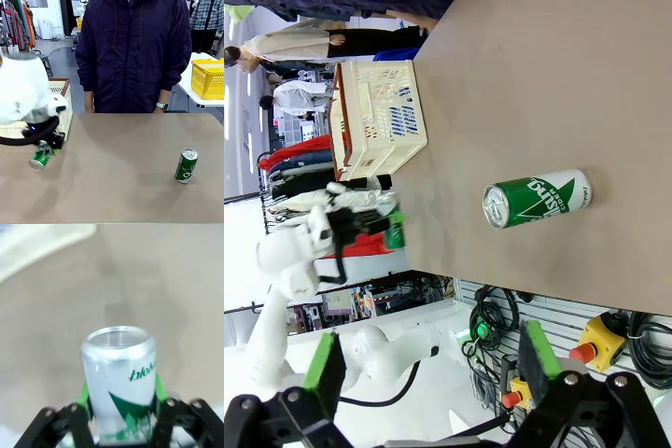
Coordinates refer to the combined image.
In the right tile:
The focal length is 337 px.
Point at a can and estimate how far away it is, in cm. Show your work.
Location: (535, 200)
Opposite edges: (533, 178), (541, 219)
Size in the image = √((541 - 533)² + (219 - 178)²) = 42 px
True size ≈ 4.7 cm
Distance from the camera = focal length × true size / size in the image = 337 × 4.7 / 42 = 37.7 cm
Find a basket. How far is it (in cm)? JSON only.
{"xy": [375, 120], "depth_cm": 79.9}
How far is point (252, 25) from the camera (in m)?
5.520
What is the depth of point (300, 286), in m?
0.715
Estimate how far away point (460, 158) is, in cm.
70.4
